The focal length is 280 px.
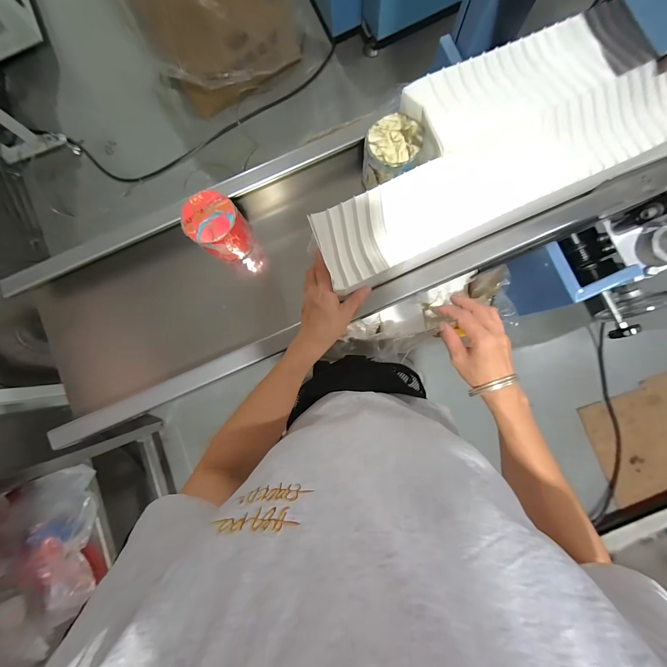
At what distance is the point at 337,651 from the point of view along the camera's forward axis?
13.0cm

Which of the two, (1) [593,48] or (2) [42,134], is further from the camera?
(2) [42,134]

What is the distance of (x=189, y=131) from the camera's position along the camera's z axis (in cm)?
154.6

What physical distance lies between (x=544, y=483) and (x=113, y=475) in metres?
1.542

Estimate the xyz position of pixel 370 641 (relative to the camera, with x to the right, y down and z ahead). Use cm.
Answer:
(1.7, 14.3, 13.2)

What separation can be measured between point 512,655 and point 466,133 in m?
0.517

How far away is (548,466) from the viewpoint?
331mm

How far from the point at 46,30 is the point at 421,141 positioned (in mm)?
2440

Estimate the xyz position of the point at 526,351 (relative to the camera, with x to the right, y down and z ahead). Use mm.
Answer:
(962, 91, 1413)

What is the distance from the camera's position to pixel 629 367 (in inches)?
48.84

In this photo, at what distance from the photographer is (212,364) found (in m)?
0.474

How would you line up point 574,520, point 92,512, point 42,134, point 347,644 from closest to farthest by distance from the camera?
point 347,644
point 574,520
point 92,512
point 42,134

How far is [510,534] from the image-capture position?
17.7 centimetres

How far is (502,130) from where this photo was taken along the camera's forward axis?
1.302ft

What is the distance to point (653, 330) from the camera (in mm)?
1239

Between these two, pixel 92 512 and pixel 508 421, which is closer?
pixel 508 421

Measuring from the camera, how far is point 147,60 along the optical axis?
1443 mm

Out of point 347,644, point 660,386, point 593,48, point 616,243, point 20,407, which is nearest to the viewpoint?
point 347,644

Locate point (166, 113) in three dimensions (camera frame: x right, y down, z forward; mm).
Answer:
(-894, -1183, 1521)

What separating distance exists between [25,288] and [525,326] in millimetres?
1732

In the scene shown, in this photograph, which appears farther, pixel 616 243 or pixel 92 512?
pixel 92 512

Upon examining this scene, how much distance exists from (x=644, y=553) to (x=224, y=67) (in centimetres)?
247.1

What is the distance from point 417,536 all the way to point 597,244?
0.780m
